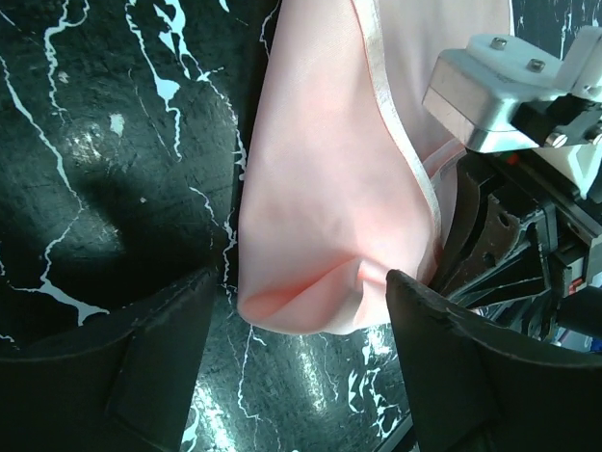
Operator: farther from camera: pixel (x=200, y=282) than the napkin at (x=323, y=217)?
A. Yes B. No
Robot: B.
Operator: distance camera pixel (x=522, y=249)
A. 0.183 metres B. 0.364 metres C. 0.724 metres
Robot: A.
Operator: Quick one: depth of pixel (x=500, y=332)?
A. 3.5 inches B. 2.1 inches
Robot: A.
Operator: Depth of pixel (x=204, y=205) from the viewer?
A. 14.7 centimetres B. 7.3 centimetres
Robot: A.
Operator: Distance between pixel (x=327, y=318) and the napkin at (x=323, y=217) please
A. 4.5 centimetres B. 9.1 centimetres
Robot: A.
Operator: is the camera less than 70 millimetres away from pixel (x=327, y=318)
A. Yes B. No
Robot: B.
